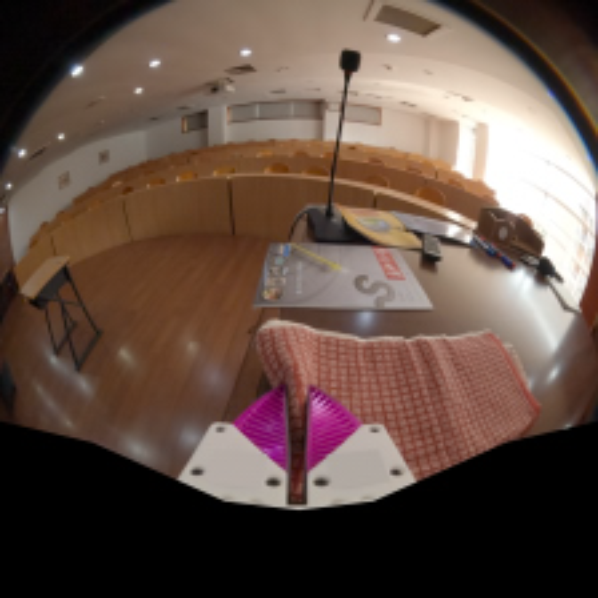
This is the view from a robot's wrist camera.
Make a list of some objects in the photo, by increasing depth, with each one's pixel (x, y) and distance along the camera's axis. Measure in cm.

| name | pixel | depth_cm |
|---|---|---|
| gray magazine | [292, 273] | 40.1 |
| black remote control | [431, 246] | 48.6 |
| black desk microphone | [324, 222] | 53.1 |

